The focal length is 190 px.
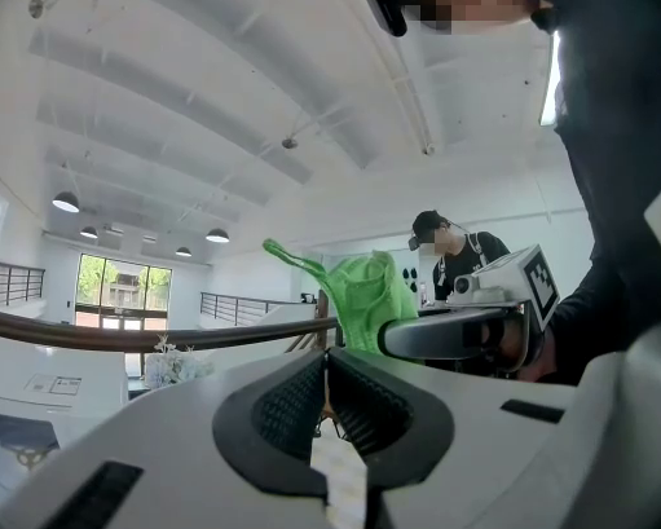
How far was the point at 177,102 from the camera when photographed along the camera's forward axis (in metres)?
1.733

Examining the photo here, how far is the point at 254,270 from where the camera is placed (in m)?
4.594

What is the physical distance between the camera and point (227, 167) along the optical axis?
126.09 inches

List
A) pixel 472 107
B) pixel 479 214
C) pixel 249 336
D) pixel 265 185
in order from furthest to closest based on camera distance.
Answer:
pixel 265 185 > pixel 479 214 > pixel 472 107 > pixel 249 336

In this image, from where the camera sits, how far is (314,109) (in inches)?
83.05

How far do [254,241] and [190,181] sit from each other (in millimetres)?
1926

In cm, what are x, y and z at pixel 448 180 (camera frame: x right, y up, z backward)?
(173.3, 121.3, -249.1)

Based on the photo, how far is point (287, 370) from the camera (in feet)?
0.267

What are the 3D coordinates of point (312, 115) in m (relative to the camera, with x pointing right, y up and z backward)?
(-0.222, 1.906, -2.123)

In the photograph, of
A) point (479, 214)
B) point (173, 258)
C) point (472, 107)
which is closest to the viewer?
point (472, 107)

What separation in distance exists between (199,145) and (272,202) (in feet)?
6.444

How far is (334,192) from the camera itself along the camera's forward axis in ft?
11.322

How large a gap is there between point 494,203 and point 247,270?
16.788 ft

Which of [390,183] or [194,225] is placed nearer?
[390,183]

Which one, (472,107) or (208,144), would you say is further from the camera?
(208,144)

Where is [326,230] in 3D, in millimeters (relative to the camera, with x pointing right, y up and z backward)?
(-69, 603, -3464)

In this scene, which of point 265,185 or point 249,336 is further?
point 265,185

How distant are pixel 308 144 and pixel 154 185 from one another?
341.6 cm

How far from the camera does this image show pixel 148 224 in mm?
3881

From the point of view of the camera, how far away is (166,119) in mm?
1947

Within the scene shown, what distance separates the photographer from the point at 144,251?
397.5cm

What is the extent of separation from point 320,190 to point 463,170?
8.165 ft

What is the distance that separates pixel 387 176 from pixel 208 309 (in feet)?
19.052
